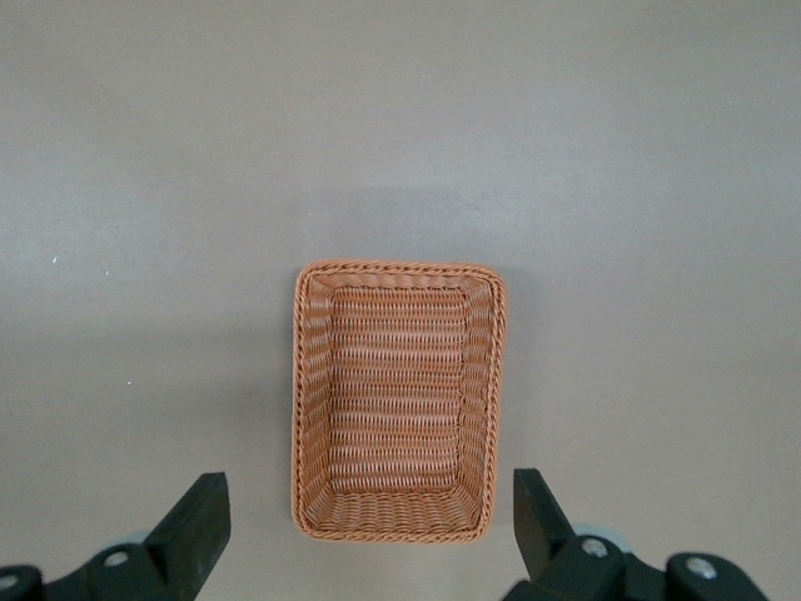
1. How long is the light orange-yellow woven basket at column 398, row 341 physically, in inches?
13.4
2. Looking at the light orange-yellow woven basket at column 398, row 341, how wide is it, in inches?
9.4
